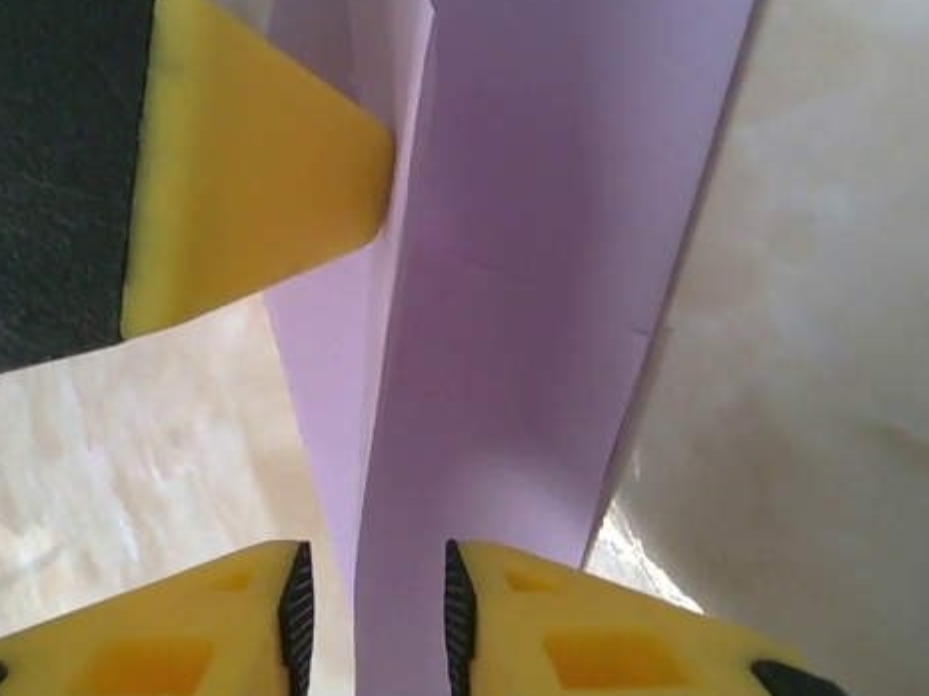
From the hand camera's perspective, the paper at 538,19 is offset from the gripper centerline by 5.7 cm up.
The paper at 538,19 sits 11.9 cm from the camera.
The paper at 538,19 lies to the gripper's right.
